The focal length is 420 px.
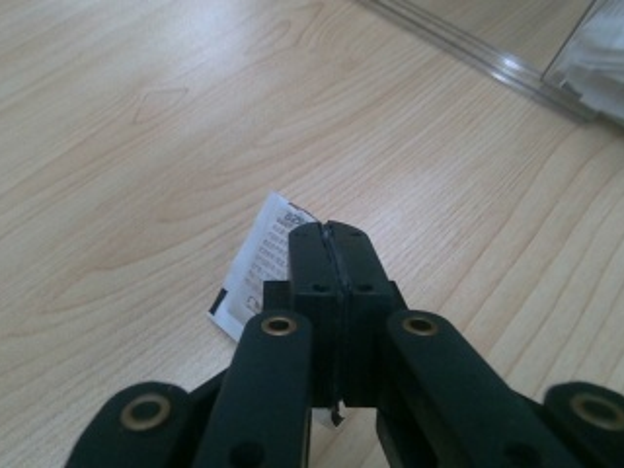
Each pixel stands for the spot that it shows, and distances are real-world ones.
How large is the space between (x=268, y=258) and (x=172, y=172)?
2.77 inches

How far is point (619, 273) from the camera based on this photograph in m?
0.170

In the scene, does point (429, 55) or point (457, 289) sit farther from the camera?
point (429, 55)

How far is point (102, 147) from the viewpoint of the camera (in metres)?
0.180

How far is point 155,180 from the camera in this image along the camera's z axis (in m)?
0.174

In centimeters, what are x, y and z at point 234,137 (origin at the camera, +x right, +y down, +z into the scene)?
(-3.5, -4.4, 18.9)

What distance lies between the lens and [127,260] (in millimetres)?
156

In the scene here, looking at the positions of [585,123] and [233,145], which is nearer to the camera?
[233,145]

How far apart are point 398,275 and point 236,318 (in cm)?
6.4

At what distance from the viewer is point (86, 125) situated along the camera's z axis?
0.609 feet

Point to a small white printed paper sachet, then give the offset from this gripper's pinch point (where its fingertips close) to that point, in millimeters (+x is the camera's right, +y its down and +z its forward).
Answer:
[266, 256], offset (-17, 1, 23)

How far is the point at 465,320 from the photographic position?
155 millimetres

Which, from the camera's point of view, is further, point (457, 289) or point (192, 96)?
point (192, 96)

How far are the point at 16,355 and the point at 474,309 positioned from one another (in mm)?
162

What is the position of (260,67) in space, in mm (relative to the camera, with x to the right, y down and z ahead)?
(-26, -84, 212)

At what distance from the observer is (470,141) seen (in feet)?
0.646

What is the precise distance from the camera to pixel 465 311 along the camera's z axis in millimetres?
157

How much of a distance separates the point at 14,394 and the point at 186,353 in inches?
2.23
